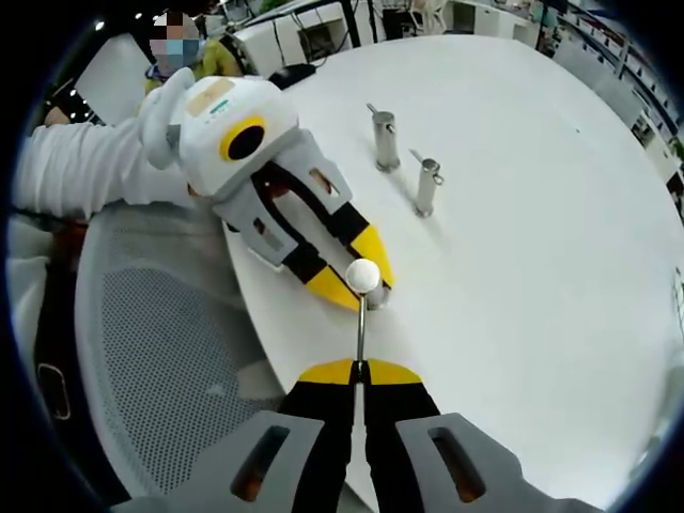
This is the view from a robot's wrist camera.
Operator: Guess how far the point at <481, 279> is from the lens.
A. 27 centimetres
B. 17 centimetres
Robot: B. 17 centimetres
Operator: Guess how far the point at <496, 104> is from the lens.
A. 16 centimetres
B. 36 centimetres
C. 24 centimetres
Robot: C. 24 centimetres
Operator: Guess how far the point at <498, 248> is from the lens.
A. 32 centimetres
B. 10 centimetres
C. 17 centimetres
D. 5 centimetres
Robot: C. 17 centimetres
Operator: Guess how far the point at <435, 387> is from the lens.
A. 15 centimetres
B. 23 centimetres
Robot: A. 15 centimetres
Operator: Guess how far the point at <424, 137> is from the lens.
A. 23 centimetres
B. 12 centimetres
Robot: A. 23 centimetres
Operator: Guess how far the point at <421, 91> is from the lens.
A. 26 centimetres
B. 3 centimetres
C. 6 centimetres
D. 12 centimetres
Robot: A. 26 centimetres
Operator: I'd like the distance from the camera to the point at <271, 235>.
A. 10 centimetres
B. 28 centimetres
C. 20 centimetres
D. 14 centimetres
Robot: D. 14 centimetres
